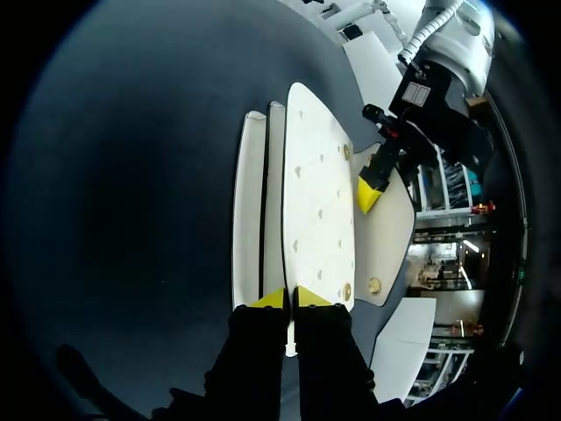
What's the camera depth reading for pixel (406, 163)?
17.1 centimetres
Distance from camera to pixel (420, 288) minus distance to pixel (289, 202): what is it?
280.9 centimetres
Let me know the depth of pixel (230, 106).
14.5 centimetres
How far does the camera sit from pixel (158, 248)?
9.9 centimetres
